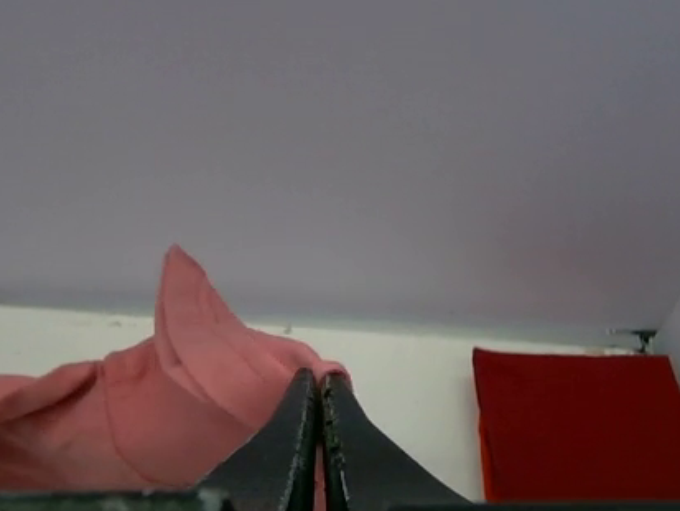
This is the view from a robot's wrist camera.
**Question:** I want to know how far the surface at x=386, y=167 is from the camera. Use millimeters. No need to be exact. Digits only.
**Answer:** 701

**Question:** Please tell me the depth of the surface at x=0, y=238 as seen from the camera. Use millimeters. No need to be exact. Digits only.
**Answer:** 813

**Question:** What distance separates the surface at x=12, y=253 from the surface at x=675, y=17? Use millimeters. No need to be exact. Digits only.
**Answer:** 788

